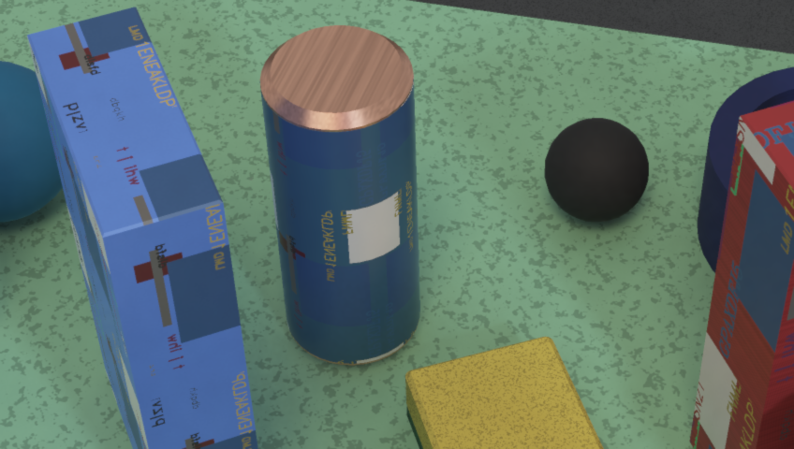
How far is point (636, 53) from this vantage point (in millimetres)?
817

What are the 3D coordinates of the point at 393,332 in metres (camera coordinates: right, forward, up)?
(-0.001, 0.687, -0.041)

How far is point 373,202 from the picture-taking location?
62.9 cm

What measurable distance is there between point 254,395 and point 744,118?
23.7 cm

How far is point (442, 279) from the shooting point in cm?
72.6

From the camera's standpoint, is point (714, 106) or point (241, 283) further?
point (714, 106)

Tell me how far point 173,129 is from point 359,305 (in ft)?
0.494

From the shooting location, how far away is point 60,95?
0.550 m

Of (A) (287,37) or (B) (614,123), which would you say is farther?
(A) (287,37)

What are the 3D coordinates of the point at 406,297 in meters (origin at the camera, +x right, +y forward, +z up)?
(0.004, 0.680, -0.028)

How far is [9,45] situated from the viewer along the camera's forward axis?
0.833 m

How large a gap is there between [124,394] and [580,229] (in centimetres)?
21.7

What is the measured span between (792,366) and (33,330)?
304 mm

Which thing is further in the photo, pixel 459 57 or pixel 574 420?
pixel 459 57

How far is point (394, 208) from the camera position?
0.639 meters

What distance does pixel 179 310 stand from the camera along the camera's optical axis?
0.543 metres

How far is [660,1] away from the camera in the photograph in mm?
1854

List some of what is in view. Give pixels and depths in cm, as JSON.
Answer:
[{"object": "box", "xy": [146, 236], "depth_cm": 51.6}, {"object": "ball", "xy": [596, 169], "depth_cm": 71.5}]
